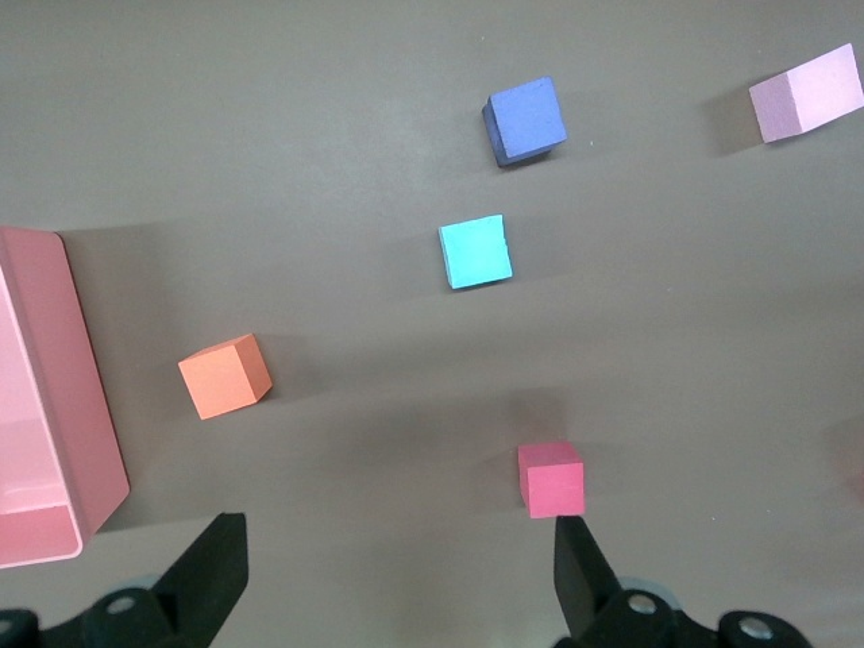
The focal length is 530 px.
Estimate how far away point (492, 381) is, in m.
0.587
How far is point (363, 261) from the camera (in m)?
0.560
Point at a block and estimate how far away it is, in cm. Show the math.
Position in the image: (805, 97)
Edge pixels: (796, 68), (821, 124)
Apparent size = √((821 − 796)² + (124 − 68)²) = 61 px
Actual size ≈ 5.8 cm
Distance = focal length × actual size / apparent size = 530 × 5.8 / 61 = 50.4 cm
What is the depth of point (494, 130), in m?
0.500
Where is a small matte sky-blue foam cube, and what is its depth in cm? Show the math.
Position in the image: (473, 243)
Edge pixels: (444, 258), (506, 246)
Apparent size = √((506 − 444)² + (258 − 246)²) = 63 px
Actual size ≈ 6.1 cm
Distance = focal length × actual size / apparent size = 530 × 6.1 / 63 = 51.3 cm
